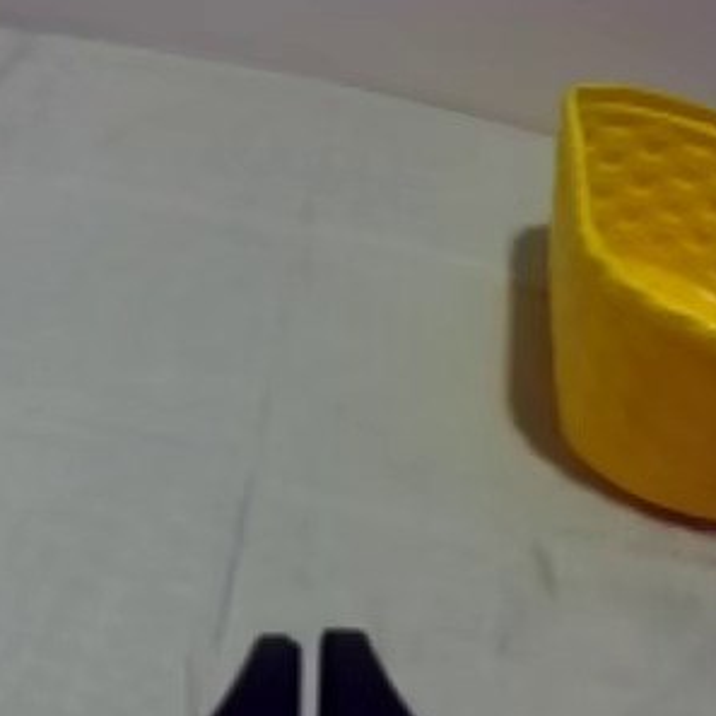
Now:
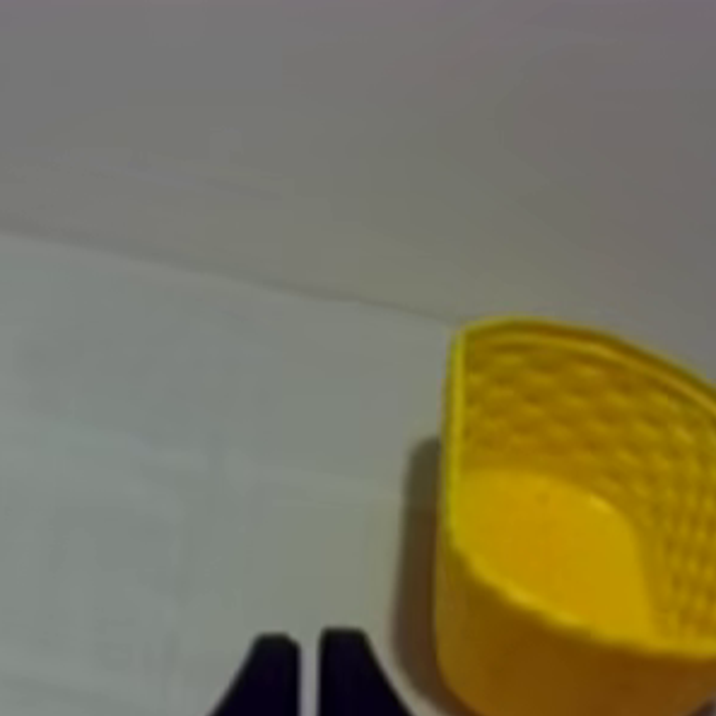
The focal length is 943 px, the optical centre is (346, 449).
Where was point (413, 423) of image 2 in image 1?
[515, 212]
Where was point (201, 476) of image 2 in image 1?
[295, 242]
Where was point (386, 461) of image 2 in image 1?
[489, 242]
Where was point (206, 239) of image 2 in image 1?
[291, 44]
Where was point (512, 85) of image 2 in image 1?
out of view
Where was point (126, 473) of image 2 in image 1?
[214, 237]
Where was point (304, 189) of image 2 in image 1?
out of view
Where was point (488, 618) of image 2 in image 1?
[627, 335]
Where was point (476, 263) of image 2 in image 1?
[569, 72]
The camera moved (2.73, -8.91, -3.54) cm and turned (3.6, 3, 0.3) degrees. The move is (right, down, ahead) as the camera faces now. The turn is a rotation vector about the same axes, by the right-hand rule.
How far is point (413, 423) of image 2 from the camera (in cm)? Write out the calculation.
Same point in image 1: (515, 212)
Lens distortion: too large to triangulate
Depth by eye ~ 57.6 cm
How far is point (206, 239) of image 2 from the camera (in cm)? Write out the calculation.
Same point in image 1: (291, 44)
Lens distortion: too large to triangulate
Depth by eye ~ 63.7 cm
